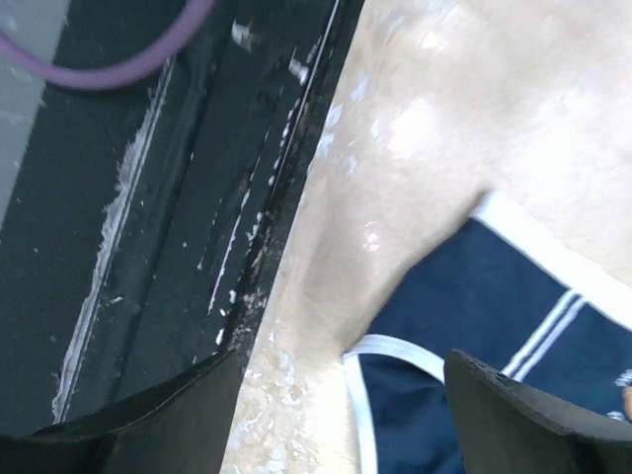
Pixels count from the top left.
### Camera-to-pixel (271, 119) range? Answer in a sentence.
The z-distance from the camera to pixel (271, 119) is 20.2cm.

### Estimate, in the real 3D scene, the distance from pixel (339, 155) to pixel (451, 384). Answer in a sentence.
Pixel (339, 155) and pixel (451, 384) sit about 12.3cm from each other.

### Determine the distance from pixel (33, 355) to pixel (271, 119). Answer in a sentence.
Pixel (271, 119) lies at a distance from pixel (33, 355) of about 15.7cm.

### How far away from the viewer does pixel (451, 384) sit? Answer in a sentence.
Along the camera's viewing axis, pixel (451, 384) is 11.8cm out.

### Find the distance between pixel (33, 355) and the camera. Answer in a sentence.
From the viewpoint of this photo, pixel (33, 355) is 20.9cm away.

